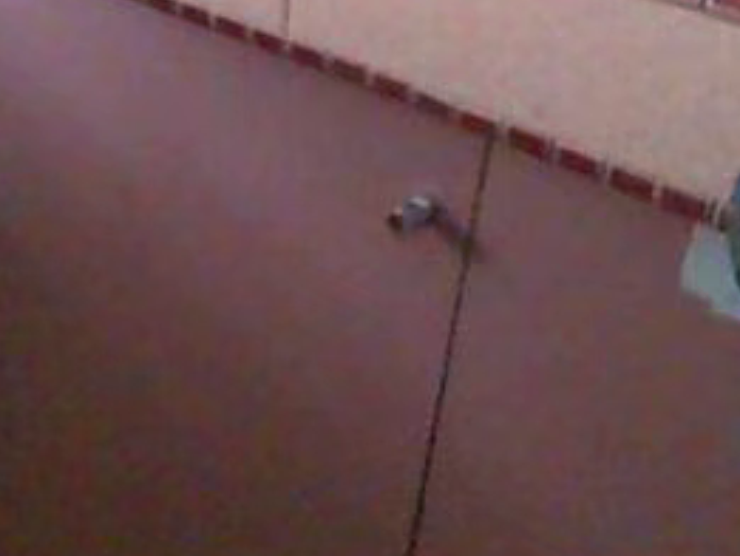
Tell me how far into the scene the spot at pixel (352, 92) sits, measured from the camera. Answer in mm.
513 mm
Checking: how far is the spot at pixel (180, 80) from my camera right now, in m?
0.572 m
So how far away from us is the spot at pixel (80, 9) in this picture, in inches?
23.3 in
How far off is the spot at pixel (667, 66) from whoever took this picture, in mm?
360 mm
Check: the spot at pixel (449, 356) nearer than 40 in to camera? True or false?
true
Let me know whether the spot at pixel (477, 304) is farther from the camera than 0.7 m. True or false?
false
